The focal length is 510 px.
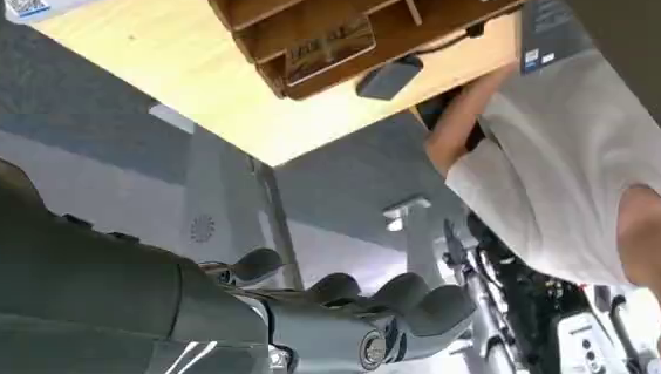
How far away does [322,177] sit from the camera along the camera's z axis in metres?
2.96

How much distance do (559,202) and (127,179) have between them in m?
1.85

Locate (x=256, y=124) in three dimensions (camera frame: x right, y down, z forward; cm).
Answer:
(-9.1, -7.6, 61.9)

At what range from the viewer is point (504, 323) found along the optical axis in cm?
206.8

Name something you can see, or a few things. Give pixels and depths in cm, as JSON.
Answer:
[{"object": "small printed label", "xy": [26, 1], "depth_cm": 33.2}, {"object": "printed card", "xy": [329, 52], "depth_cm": 28.8}]

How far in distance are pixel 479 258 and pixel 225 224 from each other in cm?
113.9

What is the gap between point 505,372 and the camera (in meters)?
1.92

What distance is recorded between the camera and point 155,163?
7.090 feet

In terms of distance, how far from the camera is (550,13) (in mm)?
539

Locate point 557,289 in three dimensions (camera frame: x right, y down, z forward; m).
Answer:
(0.922, 0.413, 2.066)

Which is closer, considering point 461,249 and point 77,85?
point 77,85

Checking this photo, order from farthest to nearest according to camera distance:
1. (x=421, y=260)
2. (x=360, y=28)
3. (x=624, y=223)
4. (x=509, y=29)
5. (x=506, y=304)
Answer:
(x=421, y=260)
(x=506, y=304)
(x=624, y=223)
(x=509, y=29)
(x=360, y=28)

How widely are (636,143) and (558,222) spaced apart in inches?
8.03

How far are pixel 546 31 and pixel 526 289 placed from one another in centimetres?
165.6

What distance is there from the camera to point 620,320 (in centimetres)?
203.0

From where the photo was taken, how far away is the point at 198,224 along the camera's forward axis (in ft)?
5.26

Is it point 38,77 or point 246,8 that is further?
point 38,77

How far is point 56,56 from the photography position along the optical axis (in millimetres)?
1437
